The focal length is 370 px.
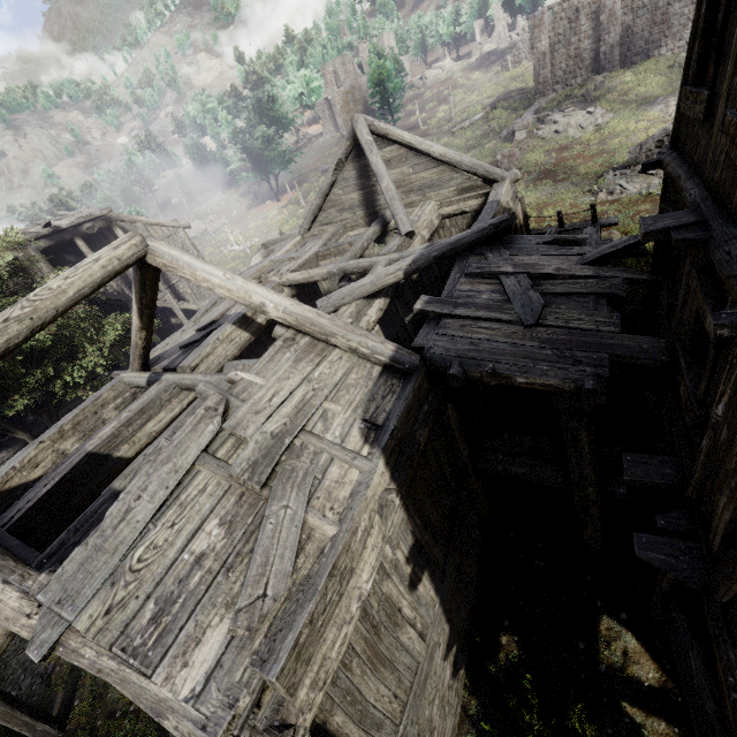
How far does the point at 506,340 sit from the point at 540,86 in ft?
128

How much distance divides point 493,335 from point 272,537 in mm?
4454

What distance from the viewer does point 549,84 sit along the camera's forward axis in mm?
32750

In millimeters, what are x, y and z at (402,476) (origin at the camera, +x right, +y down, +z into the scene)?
(468, 1483, 5074)

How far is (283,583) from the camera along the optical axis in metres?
3.68

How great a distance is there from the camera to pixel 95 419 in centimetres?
977

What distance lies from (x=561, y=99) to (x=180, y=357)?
35877mm

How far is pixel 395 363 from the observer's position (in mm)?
5812

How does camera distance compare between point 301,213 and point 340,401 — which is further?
point 301,213

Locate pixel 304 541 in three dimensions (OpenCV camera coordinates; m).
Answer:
(-0.72, 1.95, 4.14)

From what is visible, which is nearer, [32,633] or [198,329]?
[32,633]

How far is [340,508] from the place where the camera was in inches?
175

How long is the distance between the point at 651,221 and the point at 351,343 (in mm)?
4172

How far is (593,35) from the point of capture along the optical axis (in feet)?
97.8

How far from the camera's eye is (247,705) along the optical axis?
3.23 m

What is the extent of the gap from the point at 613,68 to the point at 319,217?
3223 centimetres

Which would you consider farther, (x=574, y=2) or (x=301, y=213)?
(x=301, y=213)

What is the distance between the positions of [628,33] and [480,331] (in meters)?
38.9

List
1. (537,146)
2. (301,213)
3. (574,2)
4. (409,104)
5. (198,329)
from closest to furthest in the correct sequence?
(198,329)
(537,146)
(574,2)
(301,213)
(409,104)

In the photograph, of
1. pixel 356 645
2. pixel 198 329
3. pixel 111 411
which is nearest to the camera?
pixel 356 645

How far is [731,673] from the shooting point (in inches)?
126

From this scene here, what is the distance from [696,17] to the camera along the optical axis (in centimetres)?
495

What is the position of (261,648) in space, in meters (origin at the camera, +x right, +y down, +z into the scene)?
(-1.00, 2.64, 3.47)
